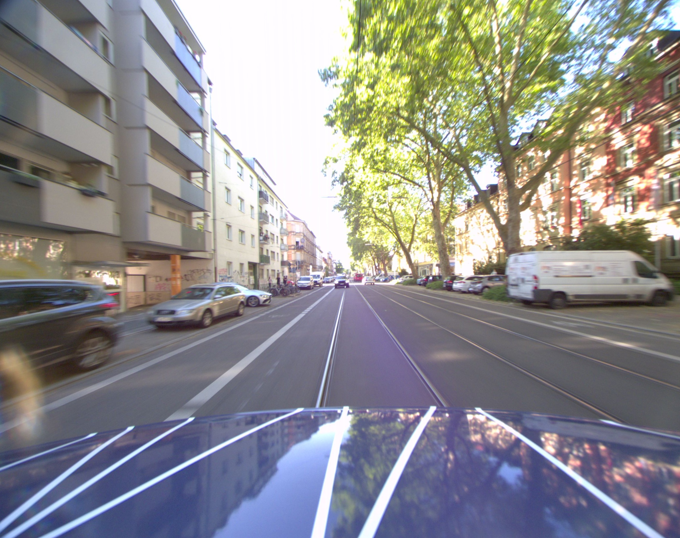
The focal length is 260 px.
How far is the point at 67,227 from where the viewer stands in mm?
9123

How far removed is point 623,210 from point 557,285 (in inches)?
654

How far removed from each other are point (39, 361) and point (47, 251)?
29.2ft

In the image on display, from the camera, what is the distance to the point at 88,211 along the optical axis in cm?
988

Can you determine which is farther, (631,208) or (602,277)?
(631,208)

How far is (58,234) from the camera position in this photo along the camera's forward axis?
10198 mm

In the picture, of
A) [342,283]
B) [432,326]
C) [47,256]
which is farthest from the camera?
[342,283]

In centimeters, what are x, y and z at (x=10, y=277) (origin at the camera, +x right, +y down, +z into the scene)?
(-1086, 28, 879)

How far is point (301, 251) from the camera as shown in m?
63.4

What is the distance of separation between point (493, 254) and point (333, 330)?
3688 cm

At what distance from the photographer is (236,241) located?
25562mm

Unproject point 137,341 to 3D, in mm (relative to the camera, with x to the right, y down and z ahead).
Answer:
(-5985, 2152, 7719)

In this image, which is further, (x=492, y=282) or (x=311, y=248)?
(x=311, y=248)

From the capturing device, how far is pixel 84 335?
472 cm

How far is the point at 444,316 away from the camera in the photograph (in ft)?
31.8

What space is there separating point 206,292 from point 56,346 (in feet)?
18.0

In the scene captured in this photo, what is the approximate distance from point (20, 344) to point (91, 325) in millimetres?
1048

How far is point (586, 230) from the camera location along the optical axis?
19909 mm

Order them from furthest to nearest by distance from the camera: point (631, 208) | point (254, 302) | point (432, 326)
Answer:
1. point (631, 208)
2. point (254, 302)
3. point (432, 326)

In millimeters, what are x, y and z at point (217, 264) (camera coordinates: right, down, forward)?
(-10211, -389, 21772)

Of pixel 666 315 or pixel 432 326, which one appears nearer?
pixel 432 326

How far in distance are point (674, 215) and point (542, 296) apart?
14.7 meters

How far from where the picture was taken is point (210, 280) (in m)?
21.5
